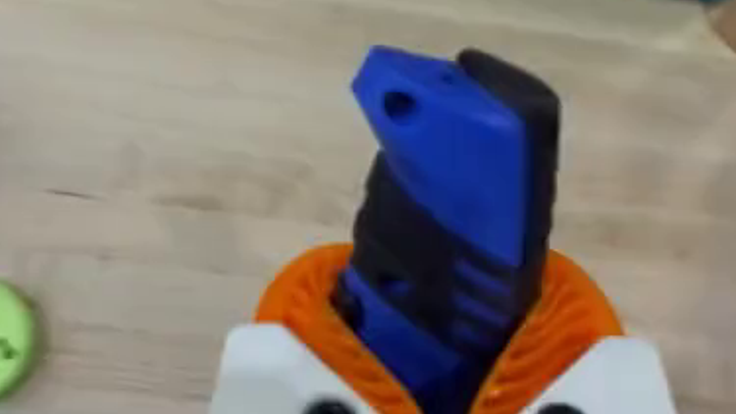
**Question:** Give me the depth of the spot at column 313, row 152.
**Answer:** 21.9 inches

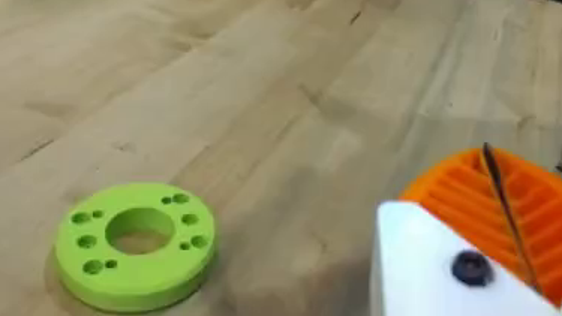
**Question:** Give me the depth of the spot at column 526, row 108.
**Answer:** 22.0 inches

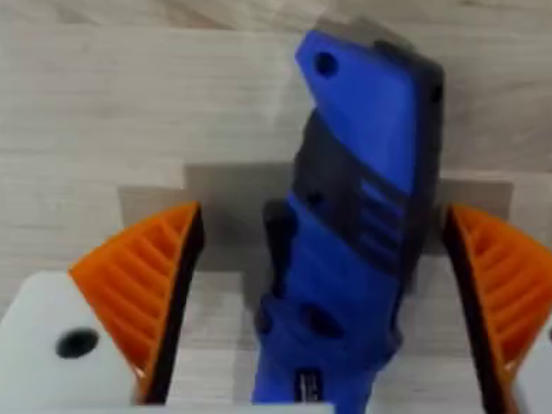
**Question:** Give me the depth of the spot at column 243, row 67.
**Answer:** 7.0 inches

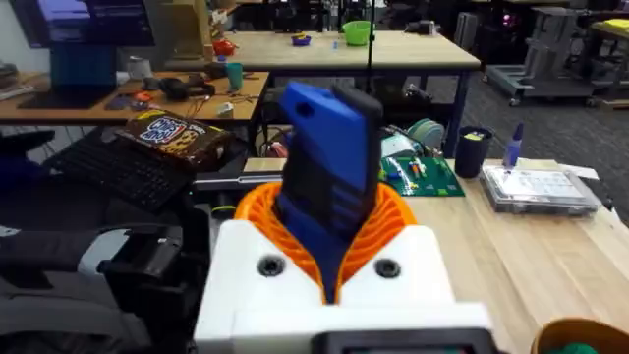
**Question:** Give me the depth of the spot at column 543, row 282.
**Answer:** 22.4 inches

